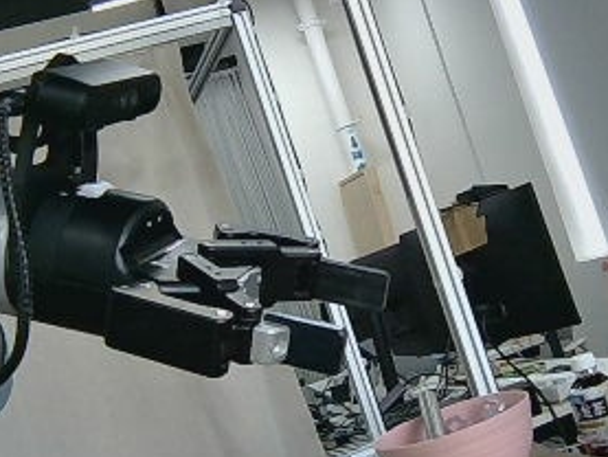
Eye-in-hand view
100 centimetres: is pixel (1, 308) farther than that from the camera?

no

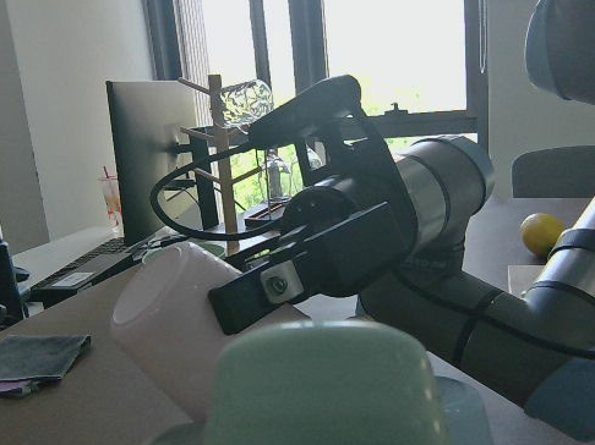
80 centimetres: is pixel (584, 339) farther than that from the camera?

no

